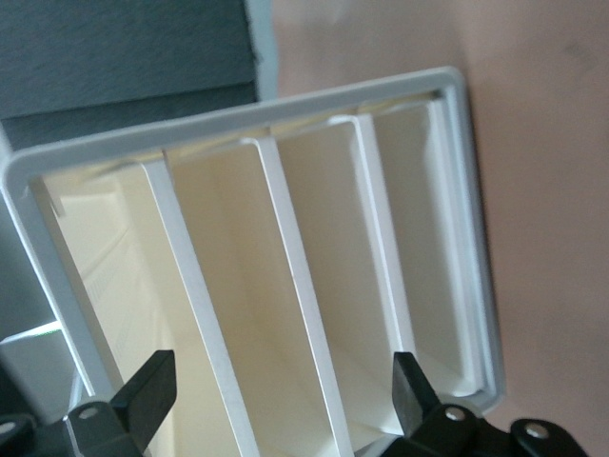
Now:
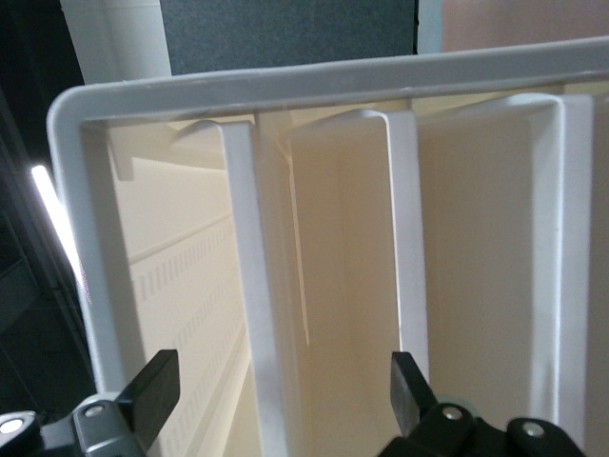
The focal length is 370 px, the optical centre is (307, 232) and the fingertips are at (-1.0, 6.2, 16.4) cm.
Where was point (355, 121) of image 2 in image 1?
[235, 146]
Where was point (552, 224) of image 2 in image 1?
[369, 203]
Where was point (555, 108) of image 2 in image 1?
[354, 124]
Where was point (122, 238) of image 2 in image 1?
[72, 261]
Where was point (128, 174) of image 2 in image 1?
[62, 211]
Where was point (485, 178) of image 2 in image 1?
[327, 170]
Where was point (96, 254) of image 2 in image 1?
[62, 275]
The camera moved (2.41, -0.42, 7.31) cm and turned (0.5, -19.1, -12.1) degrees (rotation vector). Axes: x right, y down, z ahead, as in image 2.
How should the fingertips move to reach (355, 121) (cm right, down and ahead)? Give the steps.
In image 1: (235, 146)
Lens distortion: small
Corrected for the turn = (235, 146) rotated by (-0.5, 19.1, 12.1) degrees = (378, 149)
Shift in y = 149 - 121 = 28 px
Pixels from centre = 149 - 232 = -83 px
Depth = (focal length * move down - pixels from centre * move ahead) / shift = (370 * (-0.42) - (-83) * 7.31) / 28 = (-155.4 - (-606.73)) / 28 = 451.33 / 28 = 16.1 cm
Right of the camera = (x - centre x) * depth / focal length = (355 - 307) * 16.1 / 370 = 2.1 cm
Down from the camera = (y - centre y) * depth / focal length = (121 - 232) * 16.1 / 370 = -4.8 cm
From the fingertips = (right, down, depth) - fingertips = (2.1, -4.8, 16.1) - (-1.0, 6.2, 16.4) = (3.1, -11.0, -0.3) cm
If I closed now, would that point be between the fingertips? no
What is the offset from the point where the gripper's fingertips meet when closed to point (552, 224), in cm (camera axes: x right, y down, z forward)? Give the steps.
In image 1: (369, 203)
Lens distortion: small, but the shift is too small to rely on once the turn is undone
Depth ~ 16.2 cm
Right of the camera = (x - centre x) * depth / focal length = (552 - 307) * 16.2 / 370 = 10.7 cm
Down from the camera = (y - centre y) * depth / focal length = (224 - 232) * 16.2 / 370 = -0.4 cm
From the fingertips = (right, down, depth) - fingertips = (10.7, -0.4, 16.2) - (-1.0, 6.2, 16.4) = (11.7, -6.6, -0.2) cm
If I closed now, would that point be between the fingertips? no
